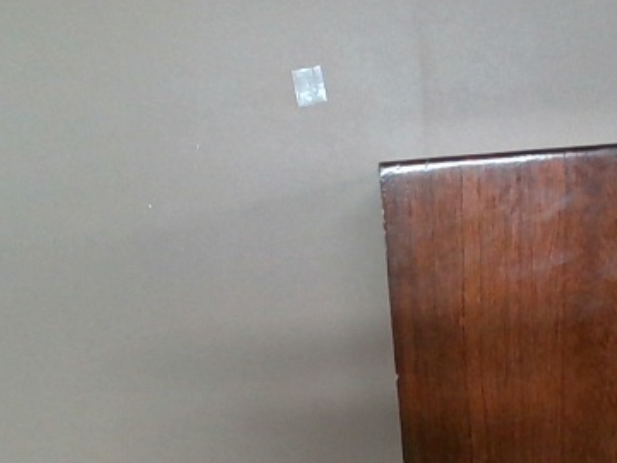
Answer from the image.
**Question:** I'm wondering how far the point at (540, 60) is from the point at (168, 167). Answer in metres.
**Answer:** Close to 0.321m.

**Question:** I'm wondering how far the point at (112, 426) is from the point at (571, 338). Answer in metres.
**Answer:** Close to 0.418m.

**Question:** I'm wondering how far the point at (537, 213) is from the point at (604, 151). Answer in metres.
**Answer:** Close to 0.047m.

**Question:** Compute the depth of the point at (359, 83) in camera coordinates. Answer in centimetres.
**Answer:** Close to 55.0cm.

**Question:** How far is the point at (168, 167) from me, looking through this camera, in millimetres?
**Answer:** I'd say 576mm.

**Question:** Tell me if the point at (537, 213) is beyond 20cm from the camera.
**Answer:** yes

